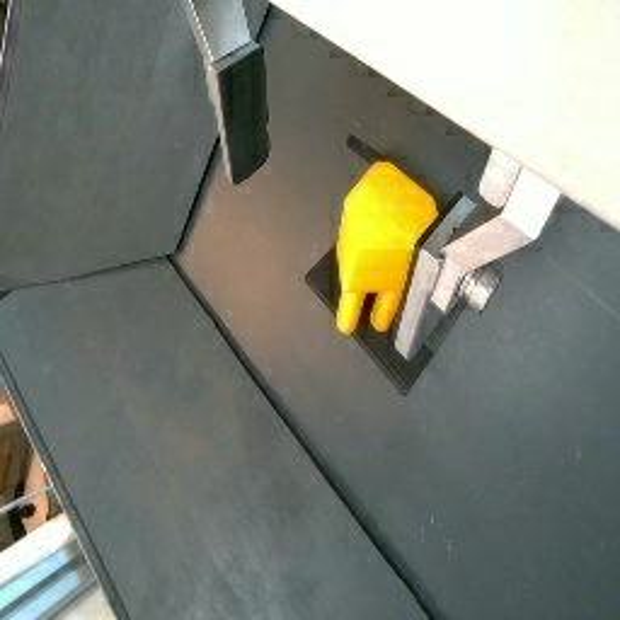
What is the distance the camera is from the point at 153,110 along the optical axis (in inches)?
15.89

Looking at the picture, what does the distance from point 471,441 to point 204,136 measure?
0.357 meters

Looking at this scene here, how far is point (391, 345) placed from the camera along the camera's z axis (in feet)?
1.075

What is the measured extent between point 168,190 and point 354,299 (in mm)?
262

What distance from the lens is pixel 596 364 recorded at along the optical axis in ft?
0.910

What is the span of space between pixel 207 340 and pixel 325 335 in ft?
0.481

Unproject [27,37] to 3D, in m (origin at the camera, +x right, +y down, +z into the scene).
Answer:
(-0.267, -0.199, 0.365)

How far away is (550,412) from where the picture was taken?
294mm

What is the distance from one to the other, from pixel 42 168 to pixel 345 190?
1.096ft

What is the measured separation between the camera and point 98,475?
387mm

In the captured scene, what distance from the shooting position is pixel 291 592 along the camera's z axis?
0.352m

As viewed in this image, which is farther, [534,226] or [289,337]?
[289,337]

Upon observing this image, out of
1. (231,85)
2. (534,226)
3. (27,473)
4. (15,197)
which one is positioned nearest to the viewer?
(534,226)

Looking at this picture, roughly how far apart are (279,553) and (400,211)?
0.267 metres

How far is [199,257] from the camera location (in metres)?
0.461

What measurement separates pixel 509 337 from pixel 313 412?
0.640ft

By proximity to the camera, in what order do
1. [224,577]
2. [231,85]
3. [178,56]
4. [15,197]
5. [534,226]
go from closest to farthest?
[534,226]
[231,85]
[224,577]
[178,56]
[15,197]

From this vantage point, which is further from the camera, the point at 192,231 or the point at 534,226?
the point at 192,231

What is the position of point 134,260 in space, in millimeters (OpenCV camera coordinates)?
(-211, -47, 471)

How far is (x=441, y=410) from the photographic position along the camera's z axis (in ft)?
1.101

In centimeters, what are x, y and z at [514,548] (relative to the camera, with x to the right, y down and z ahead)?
(17.9, 15.1, 31.6)

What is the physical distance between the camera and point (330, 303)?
13.38 inches
